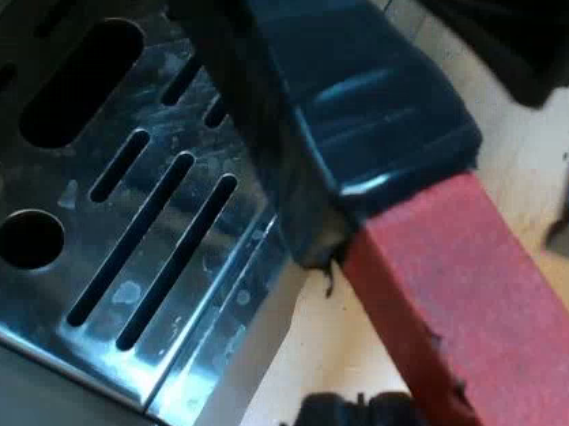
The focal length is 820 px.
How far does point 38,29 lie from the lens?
0.282m

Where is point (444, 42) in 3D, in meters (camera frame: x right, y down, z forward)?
(0.072, -0.077, 0.378)

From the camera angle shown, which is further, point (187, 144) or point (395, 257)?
point (187, 144)

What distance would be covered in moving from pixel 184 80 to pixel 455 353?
198 mm

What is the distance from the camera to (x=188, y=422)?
230 millimetres

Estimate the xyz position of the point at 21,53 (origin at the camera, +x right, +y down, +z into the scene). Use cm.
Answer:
(-8.4, -5.0, 27.6)

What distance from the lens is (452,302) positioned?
10.3cm

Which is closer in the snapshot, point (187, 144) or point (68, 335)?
point (68, 335)

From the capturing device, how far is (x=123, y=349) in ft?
0.768

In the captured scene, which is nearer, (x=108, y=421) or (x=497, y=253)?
(x=497, y=253)

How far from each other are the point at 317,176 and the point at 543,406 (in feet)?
0.134

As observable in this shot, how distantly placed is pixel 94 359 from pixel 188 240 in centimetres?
4.6

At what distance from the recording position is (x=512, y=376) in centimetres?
9.9

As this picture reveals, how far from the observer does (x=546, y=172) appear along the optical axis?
0.353m

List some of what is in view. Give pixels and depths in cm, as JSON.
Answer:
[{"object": "handle", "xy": [432, 236], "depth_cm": 10.7}]

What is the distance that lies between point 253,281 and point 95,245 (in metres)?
0.048

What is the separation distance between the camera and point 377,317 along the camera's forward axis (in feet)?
0.365

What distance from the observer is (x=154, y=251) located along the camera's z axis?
25.0 cm
